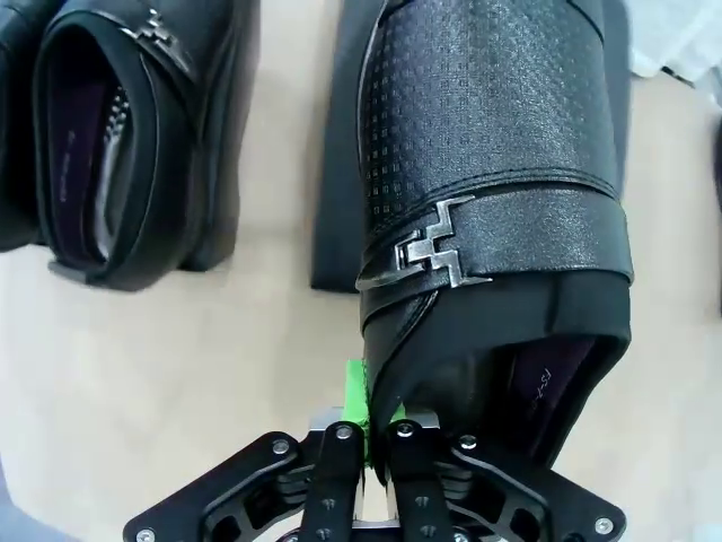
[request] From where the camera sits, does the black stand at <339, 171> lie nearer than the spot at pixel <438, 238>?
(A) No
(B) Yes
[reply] (A) No
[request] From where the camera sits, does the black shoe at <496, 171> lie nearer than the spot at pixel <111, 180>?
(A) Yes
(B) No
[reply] (A) Yes
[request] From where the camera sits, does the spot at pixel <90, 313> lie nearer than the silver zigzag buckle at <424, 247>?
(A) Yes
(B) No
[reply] (B) No
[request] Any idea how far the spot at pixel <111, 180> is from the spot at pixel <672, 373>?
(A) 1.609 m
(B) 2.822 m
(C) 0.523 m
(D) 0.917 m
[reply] (C) 0.523 m
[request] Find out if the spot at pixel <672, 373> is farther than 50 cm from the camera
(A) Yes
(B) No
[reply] (B) No
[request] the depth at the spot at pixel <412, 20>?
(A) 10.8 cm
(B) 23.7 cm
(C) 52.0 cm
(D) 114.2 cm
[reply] (A) 10.8 cm
